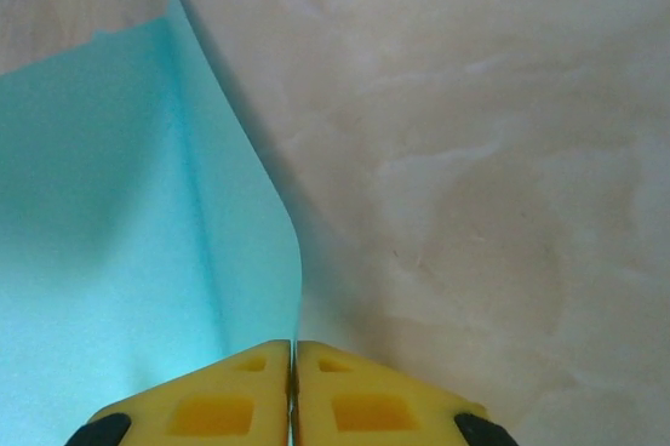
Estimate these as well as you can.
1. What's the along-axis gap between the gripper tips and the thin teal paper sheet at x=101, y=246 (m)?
Around 0.027 metres to go.
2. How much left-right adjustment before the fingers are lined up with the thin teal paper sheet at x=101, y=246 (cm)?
From here, 4.6 centimetres left.
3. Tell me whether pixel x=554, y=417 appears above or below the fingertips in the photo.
In the photo, pixel x=554, y=417 is below the fingertips.
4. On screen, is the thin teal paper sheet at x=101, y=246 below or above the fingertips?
In the photo, the thin teal paper sheet at x=101, y=246 is above the fingertips.
